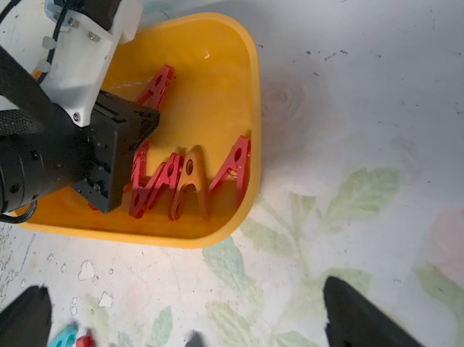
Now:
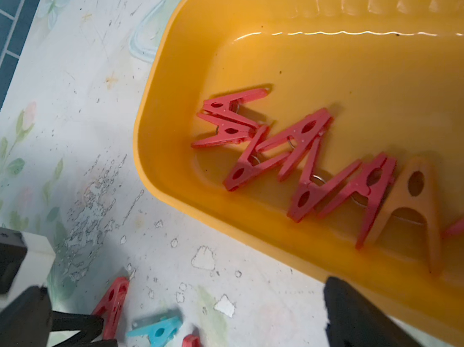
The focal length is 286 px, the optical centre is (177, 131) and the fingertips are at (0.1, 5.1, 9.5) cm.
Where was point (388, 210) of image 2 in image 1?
[179, 188]
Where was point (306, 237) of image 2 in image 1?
[144, 222]
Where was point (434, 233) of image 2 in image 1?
[201, 194]
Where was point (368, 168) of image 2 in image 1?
[167, 166]
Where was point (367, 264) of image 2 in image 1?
[177, 226]
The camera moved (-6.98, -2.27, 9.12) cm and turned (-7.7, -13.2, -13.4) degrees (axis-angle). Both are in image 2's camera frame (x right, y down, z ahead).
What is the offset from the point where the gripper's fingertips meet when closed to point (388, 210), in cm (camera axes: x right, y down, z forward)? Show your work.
Same point in image 1: (179, 188)
Lens distortion: small
With the camera's turn undone = (179, 188) rotated by (7.7, 13.2, 13.4) degrees = (236, 157)
Parallax in x = 236 − 388 = -152 px
Pixels from centre = 236 − 177 = 59 px
Depth = (focal length × move right − pixels from centre × move ahead) / parallax = (286 × (-6.98) − 59 × 9.12) / (-152) = (-1996.28 − 538.08) / (-152) = -2534.36 / (-152) = 16.7 cm
Right of the camera ≈ 12.3 cm
Down from the camera ≈ 4.3 cm
From the fingertips = (right, down, depth) − fingertips = (12.3, 4.3, 16.7) − (0.1, 5.1, 9.5) = (12.2, -0.8, 7.2) cm
Is that point where the fingertips would close? no
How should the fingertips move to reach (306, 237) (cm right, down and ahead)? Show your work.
Same point in image 1: (144, 222)
Lens distortion: small
With the camera's turn undone = (144, 222) rotated by (7.7, 13.2, 13.4) degrees = (195, 179)
Parallax in x = 195 − 306 = -111 px
Pixels from centre = 195 − 177 = 18 px
Depth = (focal length × move right − pixels from centre × move ahead) / parallax = (286 × (-6.98) − 18 × 9.12) / (-111) = (-1996.28 − 164.16) / (-111) = -2160.44 / (-111) = 19.5 cm
Right of the camera ≈ 8.8 cm
Down from the camera ≈ 6.7 cm
From the fingertips = (right, down, depth) − fingertips = (8.8, 6.7, 19.5) − (0.1, 5.1, 9.5) = (8.7, 1.6, 10.0) cm
Is that point where the fingertips would close? no
